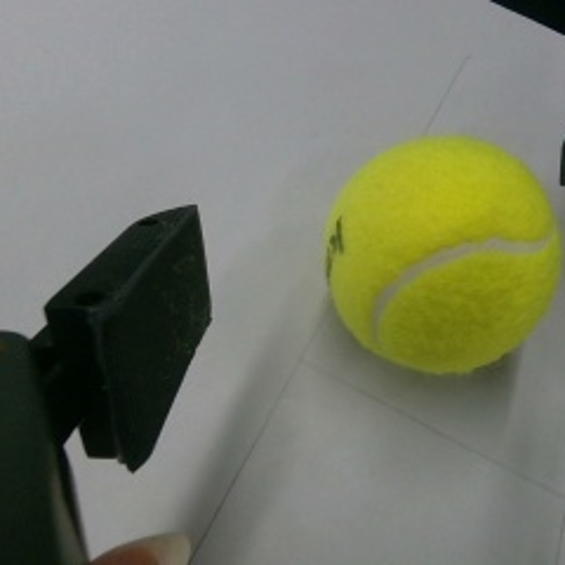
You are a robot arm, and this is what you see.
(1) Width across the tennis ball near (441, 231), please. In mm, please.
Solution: Close to 59 millimetres.
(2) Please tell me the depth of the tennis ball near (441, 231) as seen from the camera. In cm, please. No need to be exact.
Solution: Close to 12 centimetres.
